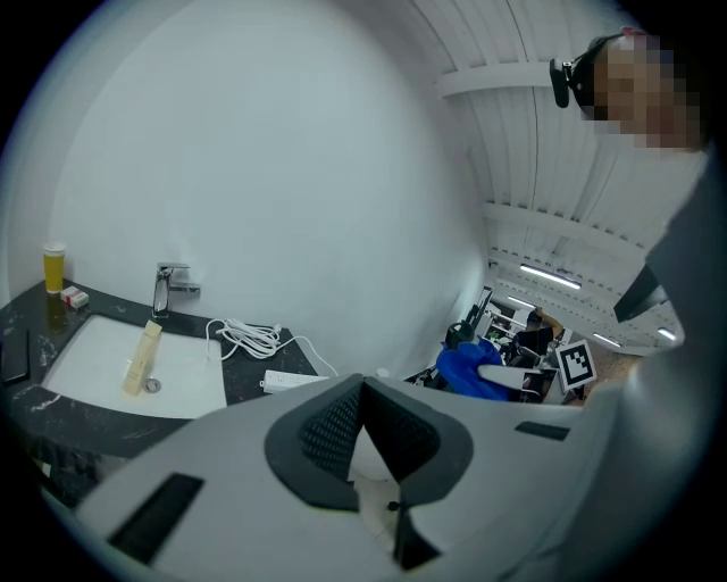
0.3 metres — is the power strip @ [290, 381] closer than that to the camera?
nope
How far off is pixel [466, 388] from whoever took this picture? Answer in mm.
approx. 241 millimetres
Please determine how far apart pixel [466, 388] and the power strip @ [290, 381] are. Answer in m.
approx. 0.596 metres
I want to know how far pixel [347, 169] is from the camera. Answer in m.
approx. 0.973 metres
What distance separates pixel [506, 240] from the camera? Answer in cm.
approx. 351.5 centimetres
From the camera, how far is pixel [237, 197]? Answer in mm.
approx. 657 millimetres
